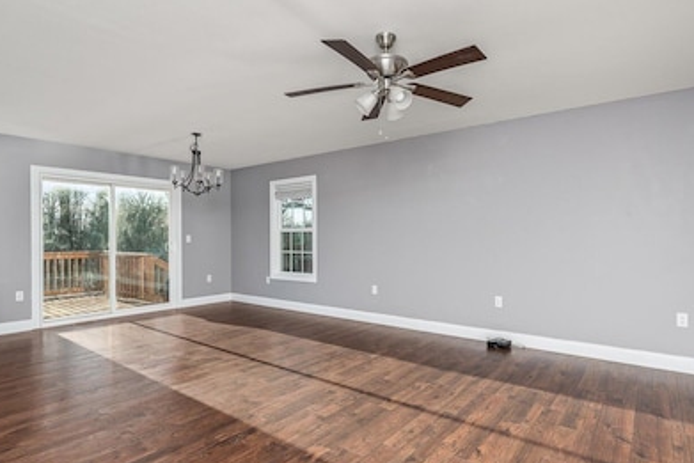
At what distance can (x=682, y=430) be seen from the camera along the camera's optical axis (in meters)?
2.39

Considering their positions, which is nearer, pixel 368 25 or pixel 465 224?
pixel 368 25

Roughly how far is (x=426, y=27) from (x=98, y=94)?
2.98m

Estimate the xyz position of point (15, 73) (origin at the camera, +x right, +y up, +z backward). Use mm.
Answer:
(-2536, 1216, -3302)

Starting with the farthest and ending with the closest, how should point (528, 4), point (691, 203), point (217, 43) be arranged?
1. point (691, 203)
2. point (217, 43)
3. point (528, 4)

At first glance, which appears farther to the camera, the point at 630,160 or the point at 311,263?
the point at 311,263

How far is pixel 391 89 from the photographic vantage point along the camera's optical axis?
2.53 metres

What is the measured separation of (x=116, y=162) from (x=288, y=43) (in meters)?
4.62

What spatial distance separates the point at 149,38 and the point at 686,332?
4.76m

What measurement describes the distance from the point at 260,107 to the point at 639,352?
14.0ft

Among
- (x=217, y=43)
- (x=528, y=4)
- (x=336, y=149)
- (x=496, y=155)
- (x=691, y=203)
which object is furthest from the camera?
(x=336, y=149)

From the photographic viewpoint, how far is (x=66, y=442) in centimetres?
249

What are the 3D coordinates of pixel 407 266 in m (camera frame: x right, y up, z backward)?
(0.80, -0.46, -5.26)

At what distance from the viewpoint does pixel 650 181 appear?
11.6 feet

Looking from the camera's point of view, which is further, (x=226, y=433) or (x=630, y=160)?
(x=630, y=160)

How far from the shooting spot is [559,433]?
7.89 feet

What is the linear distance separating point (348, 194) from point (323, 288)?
1484 millimetres

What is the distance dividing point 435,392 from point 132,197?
5.49 metres

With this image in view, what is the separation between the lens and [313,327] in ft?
17.8

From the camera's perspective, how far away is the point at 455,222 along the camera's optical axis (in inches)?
190

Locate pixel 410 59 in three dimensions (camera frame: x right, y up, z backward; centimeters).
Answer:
(47, 122, -287)

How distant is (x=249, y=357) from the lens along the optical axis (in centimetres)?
411

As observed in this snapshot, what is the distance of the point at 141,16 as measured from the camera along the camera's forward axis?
242 cm
